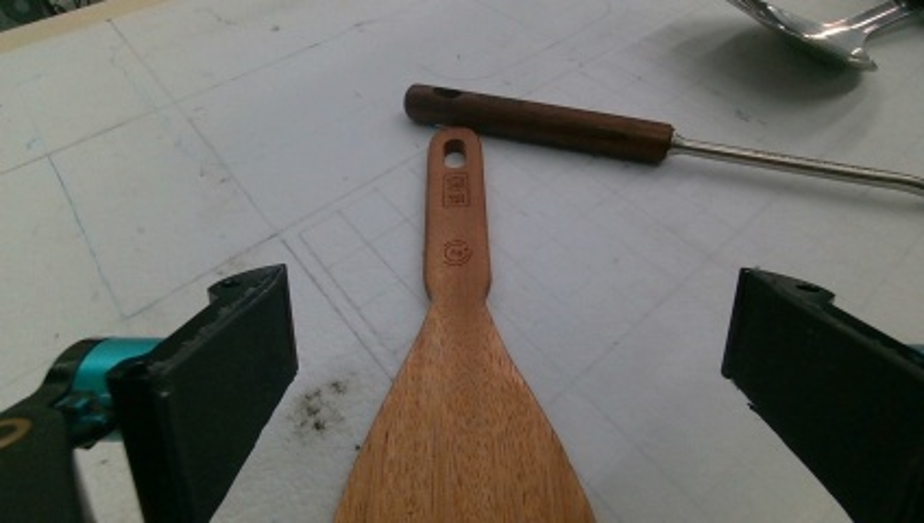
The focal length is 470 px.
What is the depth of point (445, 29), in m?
0.297
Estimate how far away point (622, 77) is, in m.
0.259
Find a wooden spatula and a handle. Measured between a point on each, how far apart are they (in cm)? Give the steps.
Wooden spatula: at (463, 458), depth ≈ 13.5 cm
Handle: at (565, 127), depth ≈ 21.7 cm
Difference in the image plane ≈ 12.7 cm
Depth difference = 21.7 − 13.5 = 8.2 cm
Distance = √(difference in the image plane² + depth difference²) = √(12.7² + 8.2²) = 15.1 cm
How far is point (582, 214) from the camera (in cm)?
19.9
